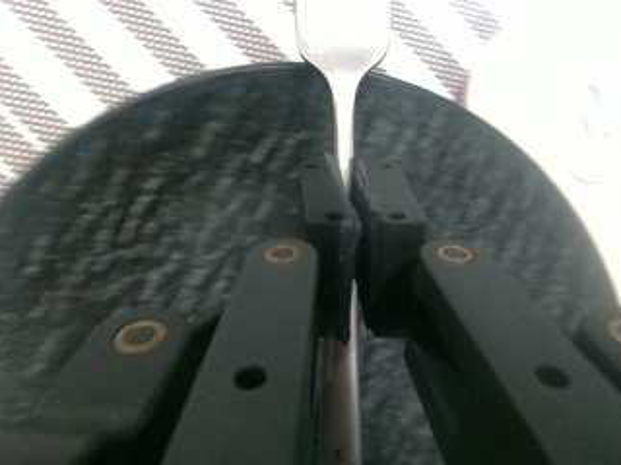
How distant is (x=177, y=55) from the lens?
5.59 inches

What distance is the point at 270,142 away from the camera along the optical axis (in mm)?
127

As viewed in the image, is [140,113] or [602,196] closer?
[140,113]

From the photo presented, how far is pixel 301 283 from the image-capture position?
7.2 cm

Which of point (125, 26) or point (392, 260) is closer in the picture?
point (392, 260)

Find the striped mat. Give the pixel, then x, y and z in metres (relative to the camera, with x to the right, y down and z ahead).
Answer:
(22,88), at (-0.093, -0.047, 0.137)

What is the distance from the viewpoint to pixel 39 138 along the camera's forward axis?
0.137 m

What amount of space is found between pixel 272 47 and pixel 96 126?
65 mm

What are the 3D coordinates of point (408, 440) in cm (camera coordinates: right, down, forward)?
(3.2, 6.7, 13.5)

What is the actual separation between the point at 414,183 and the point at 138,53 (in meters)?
0.101

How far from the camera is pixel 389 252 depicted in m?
0.085

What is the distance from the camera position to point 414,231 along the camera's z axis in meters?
0.085

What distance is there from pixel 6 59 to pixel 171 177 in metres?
0.071

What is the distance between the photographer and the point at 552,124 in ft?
0.493

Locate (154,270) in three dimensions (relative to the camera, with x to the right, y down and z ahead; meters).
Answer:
(-0.046, 0.011, 0.126)

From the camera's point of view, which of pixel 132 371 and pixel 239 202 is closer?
pixel 132 371

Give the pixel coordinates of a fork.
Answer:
(344,59)

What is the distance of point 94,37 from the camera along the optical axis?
0.457ft

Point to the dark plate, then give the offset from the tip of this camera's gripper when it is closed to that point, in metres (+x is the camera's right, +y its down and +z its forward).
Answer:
[99, 252], offset (-0.067, 0.010, 0.015)

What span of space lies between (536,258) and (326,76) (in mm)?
86
